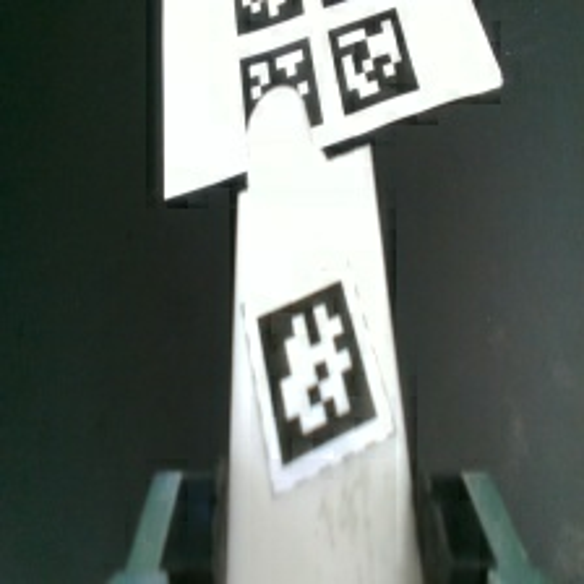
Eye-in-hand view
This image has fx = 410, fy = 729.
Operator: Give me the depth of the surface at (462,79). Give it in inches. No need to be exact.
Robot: 10
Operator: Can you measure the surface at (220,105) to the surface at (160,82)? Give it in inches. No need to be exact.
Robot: 2
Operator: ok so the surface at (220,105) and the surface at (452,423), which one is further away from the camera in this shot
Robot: surface at (220,105)
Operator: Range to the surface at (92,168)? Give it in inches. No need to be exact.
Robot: 10
